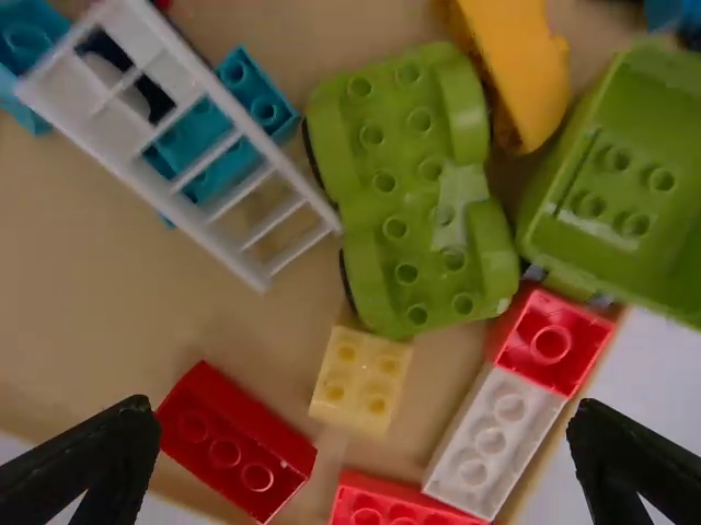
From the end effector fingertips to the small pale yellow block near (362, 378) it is 7.3 centimeters.
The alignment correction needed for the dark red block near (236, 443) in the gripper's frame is 5.0 centimeters left and 6.7 centimeters down.
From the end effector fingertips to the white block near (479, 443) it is 10.1 centimeters.
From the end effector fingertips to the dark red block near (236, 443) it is 9.9 centimeters.
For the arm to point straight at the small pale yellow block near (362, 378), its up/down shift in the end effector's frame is 4.0 centimeters down.
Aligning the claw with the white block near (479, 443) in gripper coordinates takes 4.8 centimeters right and 6.9 centimeters down.
